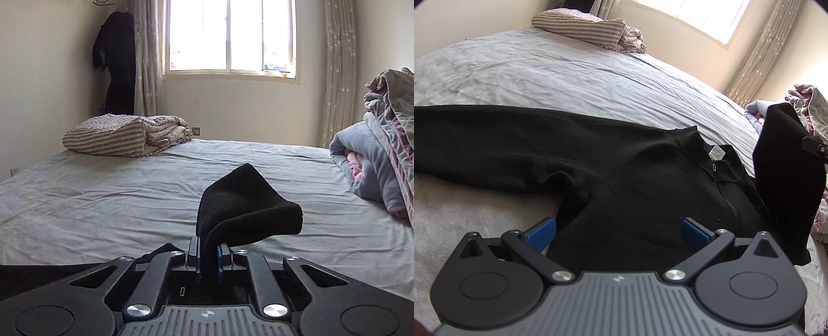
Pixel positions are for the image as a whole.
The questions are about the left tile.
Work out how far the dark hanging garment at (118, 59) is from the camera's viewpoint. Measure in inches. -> 76.5
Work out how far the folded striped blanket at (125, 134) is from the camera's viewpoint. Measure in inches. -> 38.9
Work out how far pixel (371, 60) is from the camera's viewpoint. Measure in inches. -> 61.0
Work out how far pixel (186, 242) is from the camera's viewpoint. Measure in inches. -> 18.1
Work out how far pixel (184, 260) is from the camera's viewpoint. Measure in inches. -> 3.8
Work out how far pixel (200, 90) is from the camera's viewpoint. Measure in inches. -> 89.7
